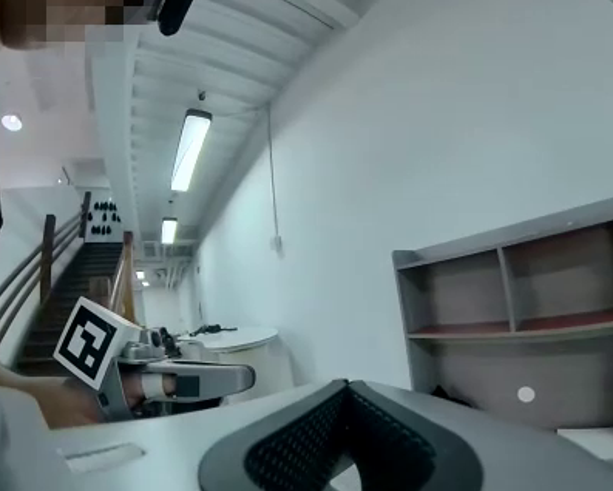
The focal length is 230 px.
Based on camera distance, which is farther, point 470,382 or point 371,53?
point 371,53

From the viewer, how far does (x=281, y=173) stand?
163.3 centimetres

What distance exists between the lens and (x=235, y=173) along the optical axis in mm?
2573

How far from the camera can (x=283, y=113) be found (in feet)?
5.549

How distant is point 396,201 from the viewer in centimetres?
83.5

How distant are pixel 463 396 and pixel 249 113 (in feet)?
8.177

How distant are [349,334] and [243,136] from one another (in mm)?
2214

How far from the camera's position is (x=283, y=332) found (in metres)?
1.558

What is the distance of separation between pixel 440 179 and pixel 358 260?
470 millimetres

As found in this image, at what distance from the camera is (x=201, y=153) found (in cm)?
251.3

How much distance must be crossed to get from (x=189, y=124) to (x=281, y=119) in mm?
674

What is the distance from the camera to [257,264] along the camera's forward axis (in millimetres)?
1946

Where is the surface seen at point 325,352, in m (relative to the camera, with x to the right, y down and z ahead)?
(0.085, 0.572, 1.169)

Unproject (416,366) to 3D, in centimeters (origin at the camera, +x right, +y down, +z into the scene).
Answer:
(32.7, 37.3, 60.5)

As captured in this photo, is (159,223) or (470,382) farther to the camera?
(159,223)

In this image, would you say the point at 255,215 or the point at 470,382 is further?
the point at 255,215

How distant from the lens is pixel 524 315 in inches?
17.17
